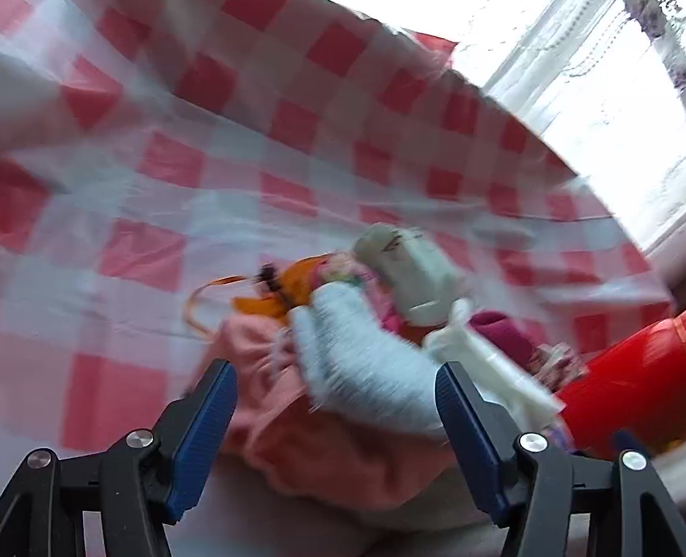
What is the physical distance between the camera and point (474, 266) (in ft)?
1.45

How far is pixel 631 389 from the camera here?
27.3cm

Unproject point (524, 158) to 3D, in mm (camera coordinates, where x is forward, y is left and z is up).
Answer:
(505, -279, 181)

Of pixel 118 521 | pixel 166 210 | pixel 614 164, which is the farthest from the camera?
pixel 614 164

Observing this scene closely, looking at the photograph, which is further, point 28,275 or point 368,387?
point 28,275

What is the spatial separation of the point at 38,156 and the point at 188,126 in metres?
0.16

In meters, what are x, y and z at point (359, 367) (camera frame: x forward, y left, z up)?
(0.132, -0.006, -0.032)

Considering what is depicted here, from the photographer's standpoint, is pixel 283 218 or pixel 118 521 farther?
pixel 283 218

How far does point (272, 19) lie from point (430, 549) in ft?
1.48

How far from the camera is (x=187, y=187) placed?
0.28 m

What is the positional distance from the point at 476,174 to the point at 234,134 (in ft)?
1.08

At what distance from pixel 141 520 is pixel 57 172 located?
24.8 centimetres

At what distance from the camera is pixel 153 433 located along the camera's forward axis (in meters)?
0.07

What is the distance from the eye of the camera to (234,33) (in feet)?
1.02

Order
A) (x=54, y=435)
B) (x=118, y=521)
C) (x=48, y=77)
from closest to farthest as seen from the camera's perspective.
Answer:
(x=118, y=521)
(x=54, y=435)
(x=48, y=77)

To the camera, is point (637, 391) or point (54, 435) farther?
point (637, 391)

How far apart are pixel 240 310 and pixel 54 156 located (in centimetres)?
17.5

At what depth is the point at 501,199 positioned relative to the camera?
0.51 metres

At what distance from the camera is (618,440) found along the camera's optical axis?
0.898ft

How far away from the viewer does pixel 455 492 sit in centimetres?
16.9

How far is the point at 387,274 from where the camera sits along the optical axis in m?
0.28

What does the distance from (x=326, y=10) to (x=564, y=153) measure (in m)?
0.49

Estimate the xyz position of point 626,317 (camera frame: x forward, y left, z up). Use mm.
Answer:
(414, -399, -57)
